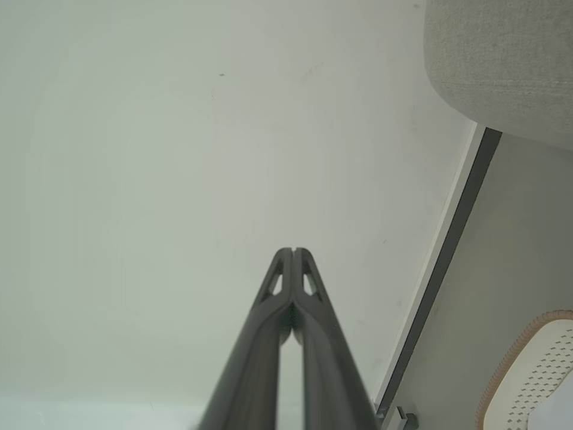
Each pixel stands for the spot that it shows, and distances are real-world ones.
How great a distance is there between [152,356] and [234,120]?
0.740 metres

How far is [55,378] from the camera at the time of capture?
2.877ft

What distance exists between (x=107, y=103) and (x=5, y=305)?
63.3 centimetres

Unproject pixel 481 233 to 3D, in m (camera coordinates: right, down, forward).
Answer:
(0.462, 0.044, 0.662)

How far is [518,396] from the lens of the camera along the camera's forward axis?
404 millimetres

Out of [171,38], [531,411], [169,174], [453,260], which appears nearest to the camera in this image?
[531,411]

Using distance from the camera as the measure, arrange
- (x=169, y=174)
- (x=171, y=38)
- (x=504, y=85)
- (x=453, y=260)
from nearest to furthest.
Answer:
(x=504, y=85) < (x=171, y=38) < (x=169, y=174) < (x=453, y=260)

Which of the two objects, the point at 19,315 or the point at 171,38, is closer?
the point at 171,38

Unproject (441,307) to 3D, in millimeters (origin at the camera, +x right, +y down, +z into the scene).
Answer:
(437, 259, 779)

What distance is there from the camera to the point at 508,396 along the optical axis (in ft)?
1.330

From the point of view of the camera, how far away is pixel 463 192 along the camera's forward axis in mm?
673

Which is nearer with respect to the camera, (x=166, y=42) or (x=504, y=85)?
(x=504, y=85)

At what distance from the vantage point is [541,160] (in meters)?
0.525

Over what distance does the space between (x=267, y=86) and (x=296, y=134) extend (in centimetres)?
10.5

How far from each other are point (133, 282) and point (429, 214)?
2.541ft

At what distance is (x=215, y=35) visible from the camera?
1.787 ft

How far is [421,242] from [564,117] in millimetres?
583

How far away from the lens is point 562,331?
1.142ft

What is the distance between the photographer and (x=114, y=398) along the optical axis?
36.88 inches

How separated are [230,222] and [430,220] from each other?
0.492 m

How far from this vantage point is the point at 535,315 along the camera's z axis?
498 mm

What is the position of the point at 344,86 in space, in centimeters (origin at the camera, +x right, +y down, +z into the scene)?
(11.4, -25.1, 58.4)

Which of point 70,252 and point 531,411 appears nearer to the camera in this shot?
point 531,411
